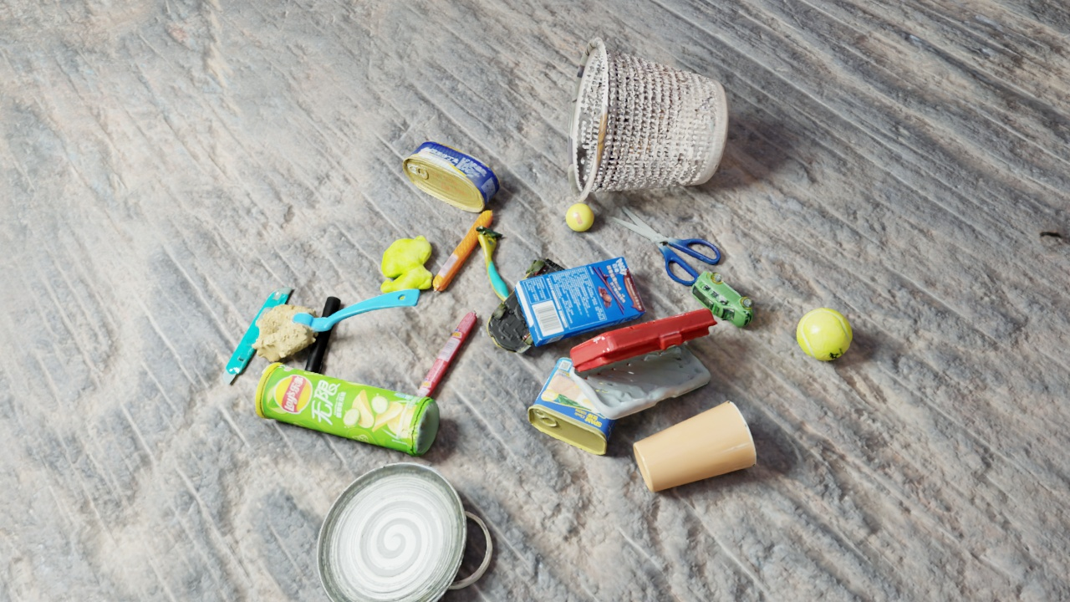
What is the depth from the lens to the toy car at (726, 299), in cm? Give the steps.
Opposite edges: (697, 278), (750, 321)
Actual size across the line of sight ≈ 9.0 cm
Size in pixels = √((750 - 697)² + (321 - 278)²) = 68 px
Focal length ≈ 770 px
Depth = focal length × actual size / size in pixels = 770 × 9.0 / 68 = 101.9 cm
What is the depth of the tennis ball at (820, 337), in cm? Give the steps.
Opposite edges: (795, 334), (852, 334)
Actual size across the line of sight ≈ 7.1 cm
Size in pixels = 852 - 795 = 57 px
Depth = focal length × actual size / size in pixels = 770 × 7.1 / 57 = 95.9 cm
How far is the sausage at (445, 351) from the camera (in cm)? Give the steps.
Opposite edges: (473, 312), (421, 396)
Actual size across the line of sight ≈ 12.9 cm
Size in pixels = √((473 - 421)² + (396 - 312)²) = 99 px
Depth = focal length × actual size / size in pixels = 770 × 12.9 / 99 = 100.3 cm
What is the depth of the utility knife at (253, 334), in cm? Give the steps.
Opposite edges: (285, 287), (224, 382)
Actual size across the line of sight ≈ 15.3 cm
Size in pixels = √((285 - 224)² + (382 - 287)²) = 113 px
Depth = focal length × actual size / size in pixels = 770 × 15.3 / 113 = 104.3 cm
